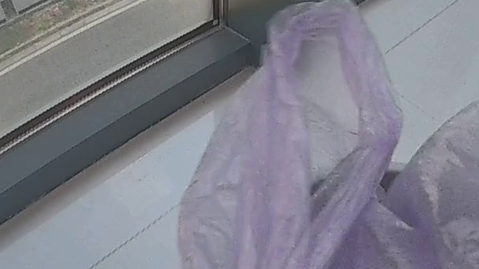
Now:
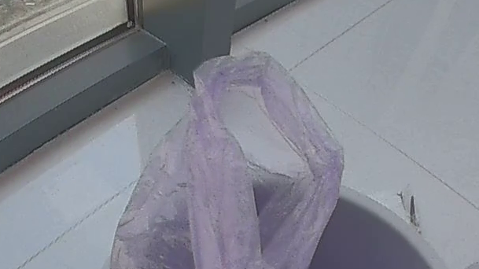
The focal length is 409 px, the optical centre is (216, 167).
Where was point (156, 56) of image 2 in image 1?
[240, 53]
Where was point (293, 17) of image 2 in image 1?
[367, 15]
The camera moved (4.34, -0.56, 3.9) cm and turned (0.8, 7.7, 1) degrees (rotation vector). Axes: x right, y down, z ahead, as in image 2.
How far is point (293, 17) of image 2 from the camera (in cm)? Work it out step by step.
Match in image 1: (367, 15)
Lens distortion: too large to triangulate
Estimated depth ≈ 77.9 cm
